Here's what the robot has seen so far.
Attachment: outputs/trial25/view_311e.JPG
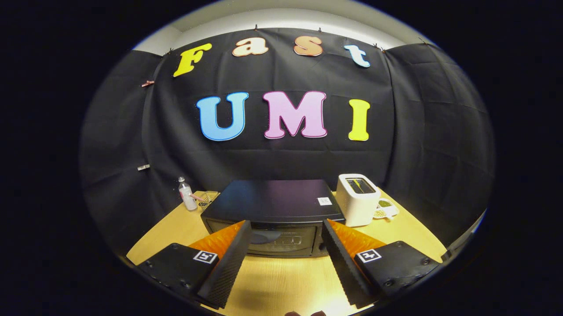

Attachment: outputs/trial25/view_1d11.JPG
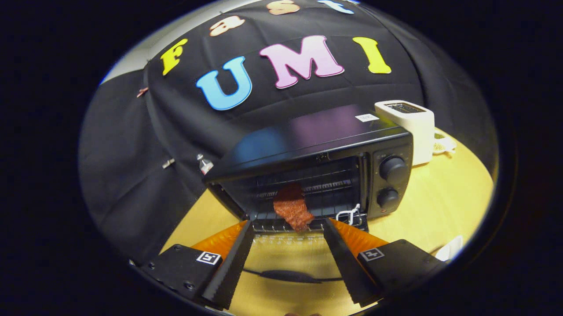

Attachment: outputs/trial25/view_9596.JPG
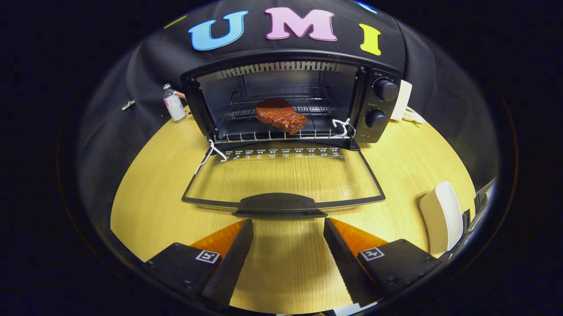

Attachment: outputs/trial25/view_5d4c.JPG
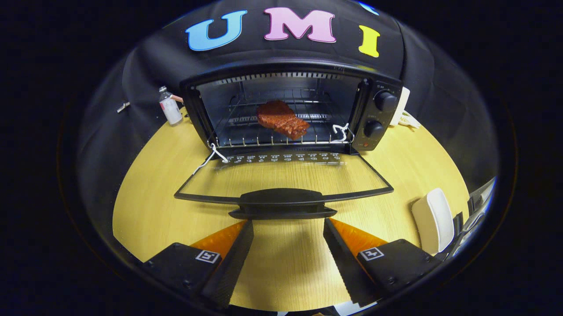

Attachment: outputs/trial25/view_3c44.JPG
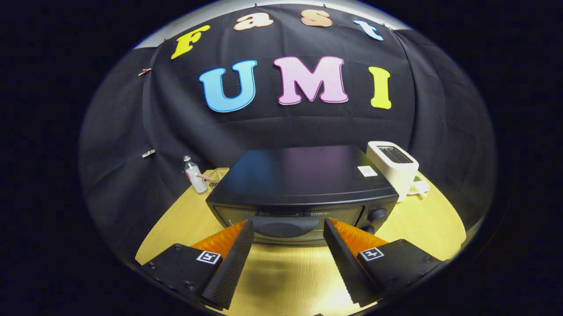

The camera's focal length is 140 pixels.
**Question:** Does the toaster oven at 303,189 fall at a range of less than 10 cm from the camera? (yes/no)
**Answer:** no

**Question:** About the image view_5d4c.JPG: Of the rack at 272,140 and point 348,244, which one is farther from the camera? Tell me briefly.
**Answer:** The rack at 272,140, I'd say.

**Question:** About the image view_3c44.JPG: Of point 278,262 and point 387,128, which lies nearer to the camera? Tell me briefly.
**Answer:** Closer: point 278,262

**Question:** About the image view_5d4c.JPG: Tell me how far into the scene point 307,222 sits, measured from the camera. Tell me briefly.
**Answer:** About 18.6 cm from the camera.

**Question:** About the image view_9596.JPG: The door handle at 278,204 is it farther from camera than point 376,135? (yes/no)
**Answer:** no

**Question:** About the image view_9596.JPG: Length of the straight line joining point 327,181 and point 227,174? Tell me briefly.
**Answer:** My estimate is 16.3 cm.

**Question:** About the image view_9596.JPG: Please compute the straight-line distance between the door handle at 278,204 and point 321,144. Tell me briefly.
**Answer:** ~15.7 cm

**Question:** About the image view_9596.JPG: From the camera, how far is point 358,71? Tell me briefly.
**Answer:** Around 13.8 cm.

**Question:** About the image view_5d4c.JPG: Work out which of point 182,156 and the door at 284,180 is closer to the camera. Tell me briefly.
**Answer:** The door at 284,180, I think.

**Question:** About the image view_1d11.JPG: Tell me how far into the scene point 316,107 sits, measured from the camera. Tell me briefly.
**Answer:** It's 62.5 cm away.

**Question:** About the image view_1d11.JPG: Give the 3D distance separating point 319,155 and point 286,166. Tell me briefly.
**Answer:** My estimate is 4.0 cm.

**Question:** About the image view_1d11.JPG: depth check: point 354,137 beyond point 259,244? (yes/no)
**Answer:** no

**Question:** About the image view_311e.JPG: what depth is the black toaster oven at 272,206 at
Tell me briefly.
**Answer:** The camera is 32.1 cm from the black toaster oven at 272,206.

